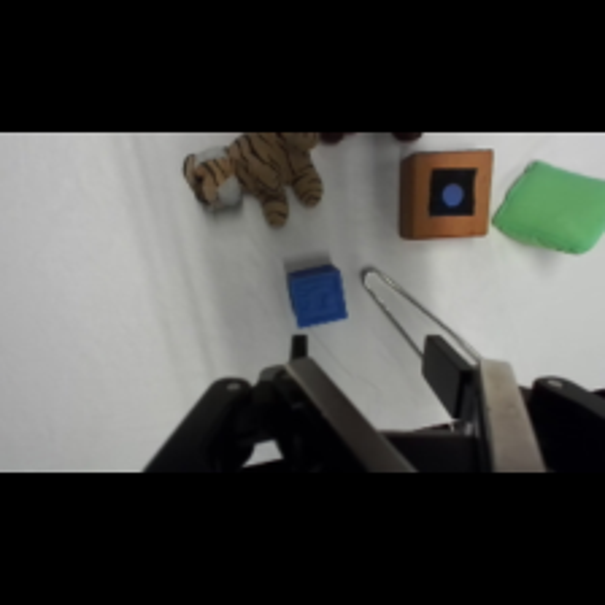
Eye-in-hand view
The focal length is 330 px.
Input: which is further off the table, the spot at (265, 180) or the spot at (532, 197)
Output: The spot at (265, 180)
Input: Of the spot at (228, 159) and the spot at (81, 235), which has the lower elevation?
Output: The spot at (81, 235)
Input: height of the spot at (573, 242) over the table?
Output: 5.8 centimetres
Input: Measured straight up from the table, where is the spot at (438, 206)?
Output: 3.9 centimetres
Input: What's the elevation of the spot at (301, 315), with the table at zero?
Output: 5.1 centimetres
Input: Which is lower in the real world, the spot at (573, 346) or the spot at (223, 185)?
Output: The spot at (573, 346)
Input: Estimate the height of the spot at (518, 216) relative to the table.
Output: 2.3 centimetres
